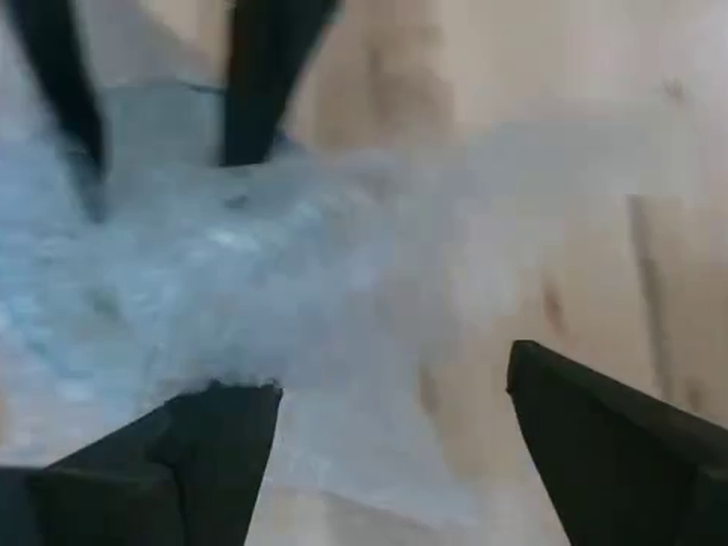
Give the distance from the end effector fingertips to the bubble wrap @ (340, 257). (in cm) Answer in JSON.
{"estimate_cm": 13.8}
